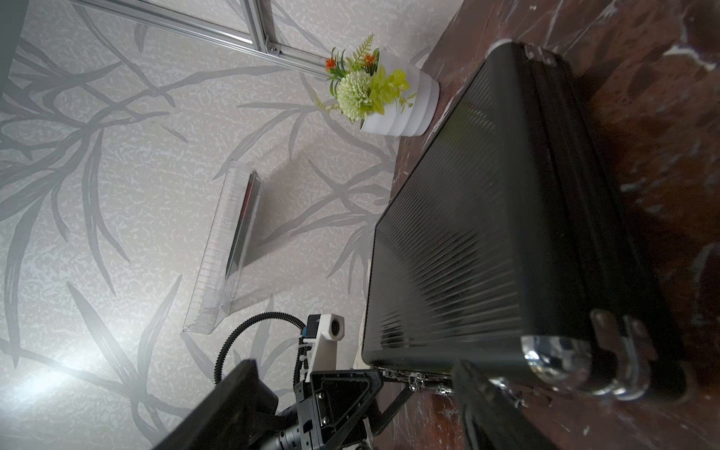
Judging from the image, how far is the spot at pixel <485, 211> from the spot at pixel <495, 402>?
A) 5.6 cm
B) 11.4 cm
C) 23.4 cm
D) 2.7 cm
B
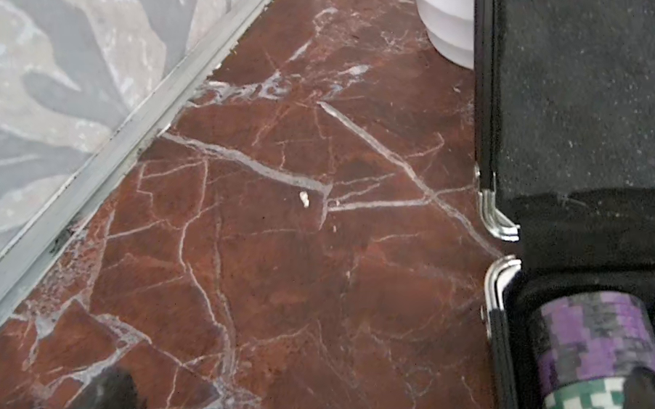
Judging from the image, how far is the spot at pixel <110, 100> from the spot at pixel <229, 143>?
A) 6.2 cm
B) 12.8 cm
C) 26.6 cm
B
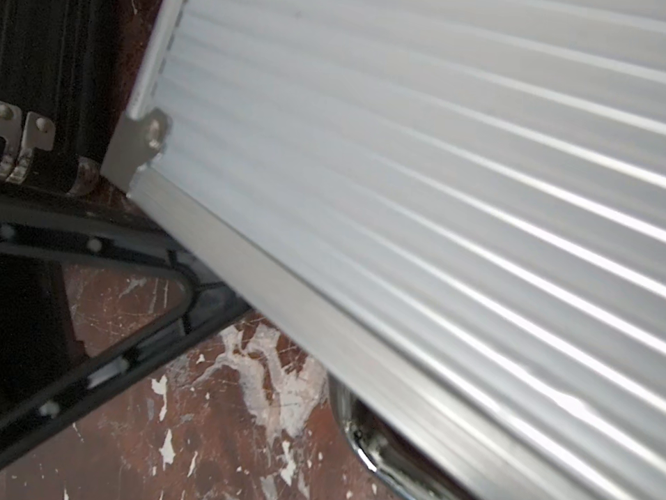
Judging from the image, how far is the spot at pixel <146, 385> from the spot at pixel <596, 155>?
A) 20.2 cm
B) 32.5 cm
A
